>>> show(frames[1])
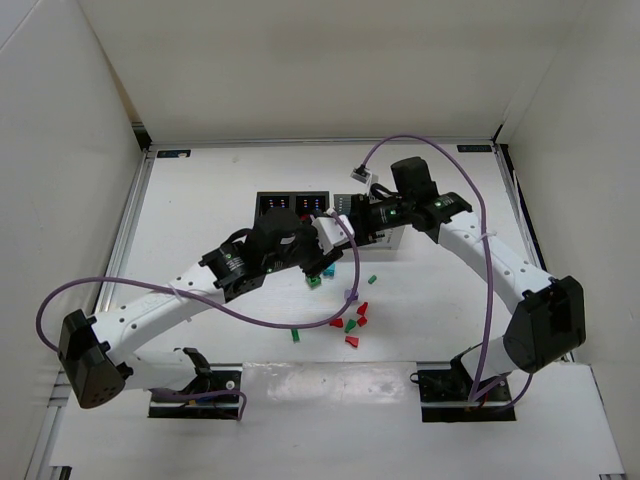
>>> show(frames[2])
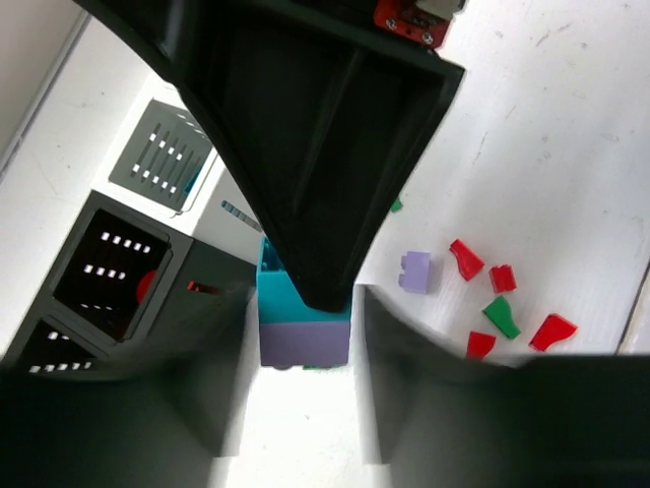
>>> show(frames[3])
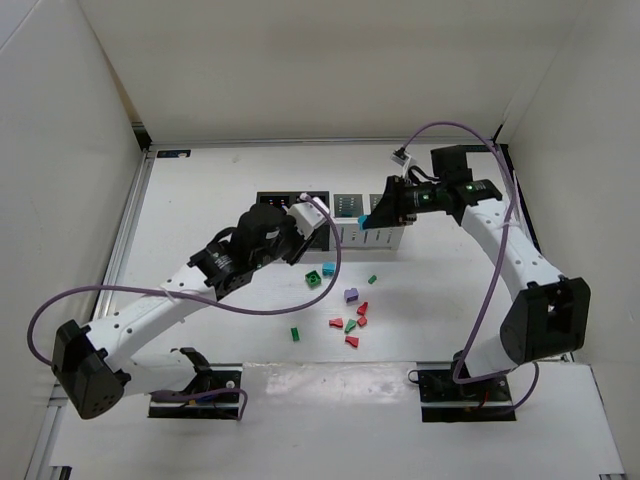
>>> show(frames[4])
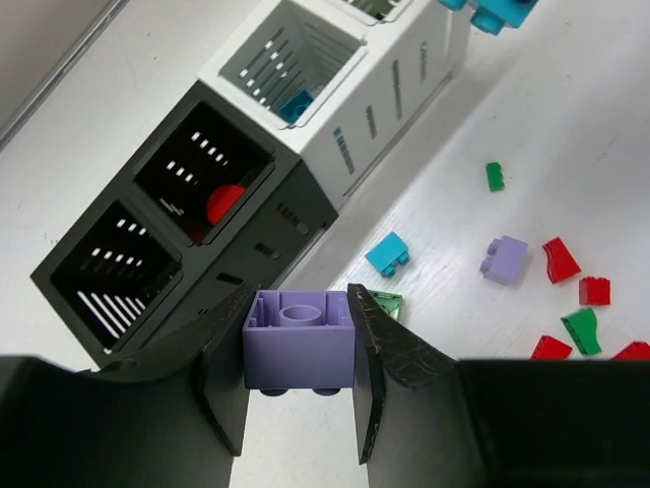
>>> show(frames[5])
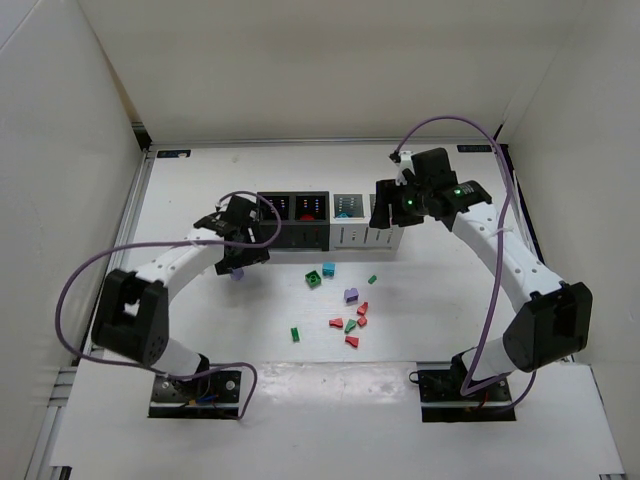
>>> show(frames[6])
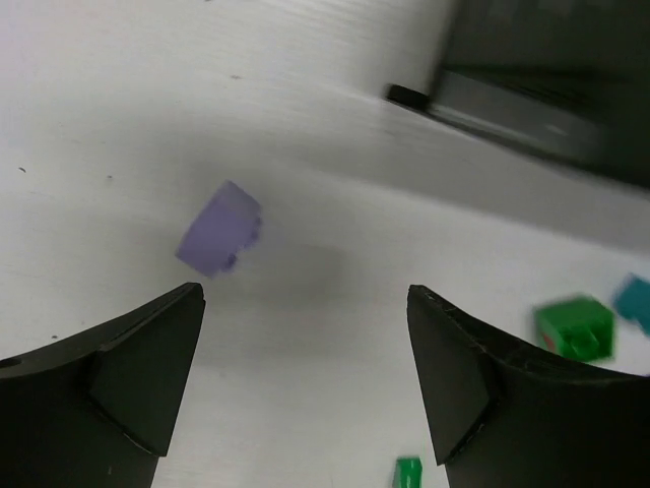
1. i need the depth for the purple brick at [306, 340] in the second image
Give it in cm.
13.8cm
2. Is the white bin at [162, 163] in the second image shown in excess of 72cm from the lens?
nope
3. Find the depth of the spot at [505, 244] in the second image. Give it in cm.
34.8cm
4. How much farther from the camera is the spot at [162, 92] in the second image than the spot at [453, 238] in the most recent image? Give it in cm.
10.9cm
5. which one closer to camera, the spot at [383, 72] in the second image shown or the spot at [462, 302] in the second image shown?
the spot at [383, 72] in the second image shown
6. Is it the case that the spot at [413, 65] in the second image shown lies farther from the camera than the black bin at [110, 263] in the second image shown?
nope
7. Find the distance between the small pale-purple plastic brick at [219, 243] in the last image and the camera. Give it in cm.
16.8cm
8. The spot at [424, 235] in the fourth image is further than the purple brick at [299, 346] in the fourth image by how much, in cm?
24.5cm
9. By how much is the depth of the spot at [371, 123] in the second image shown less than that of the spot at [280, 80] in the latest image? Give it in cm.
6.4cm
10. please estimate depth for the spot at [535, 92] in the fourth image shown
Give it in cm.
35.8cm
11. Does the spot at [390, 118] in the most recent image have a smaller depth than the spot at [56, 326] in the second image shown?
yep
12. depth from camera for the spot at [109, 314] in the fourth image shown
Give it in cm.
29.9cm
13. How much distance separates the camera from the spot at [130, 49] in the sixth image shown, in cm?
15.8cm
